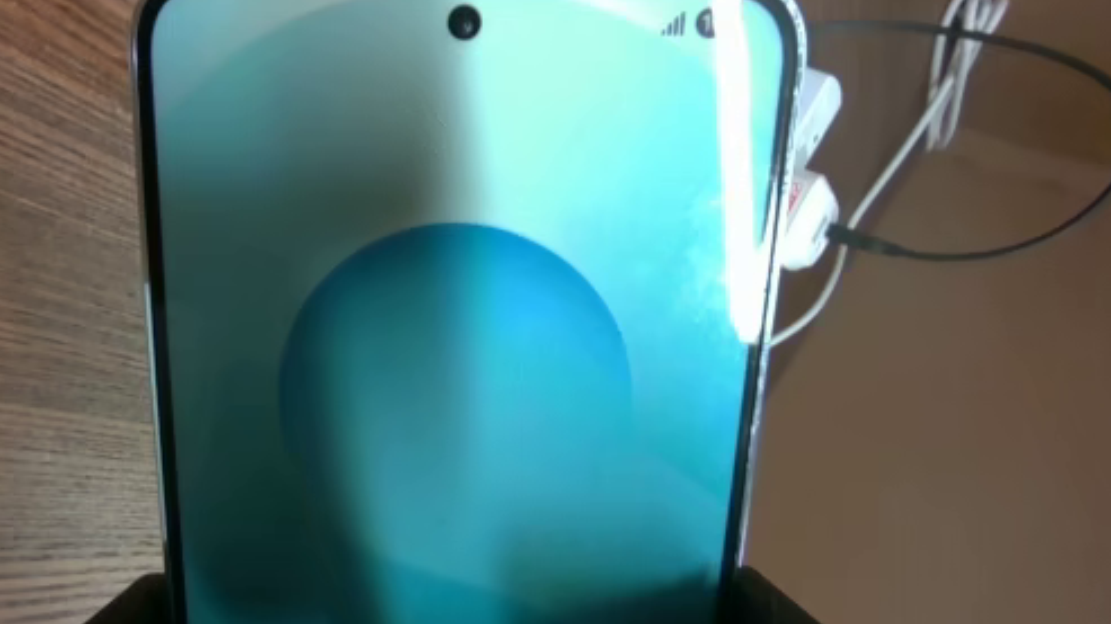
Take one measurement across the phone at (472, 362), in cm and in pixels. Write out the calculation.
Physical size ≈ 6.4 cm
Opposite edges: (152, 362), (762, 362)
Apparent size = 762 - 152 = 610 px
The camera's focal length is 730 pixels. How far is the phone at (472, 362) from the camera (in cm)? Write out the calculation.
Depth = focal length × physical size / apparent size = 730 × 6.4 / 610 = 7.7 cm
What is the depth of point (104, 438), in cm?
19.8
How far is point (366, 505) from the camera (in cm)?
7.9
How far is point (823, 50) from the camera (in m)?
0.431
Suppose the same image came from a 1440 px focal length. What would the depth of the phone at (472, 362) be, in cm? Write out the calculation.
Depth = focal length × physical size / apparent size = 1440 × 6.4 / 610 = 15.1 cm
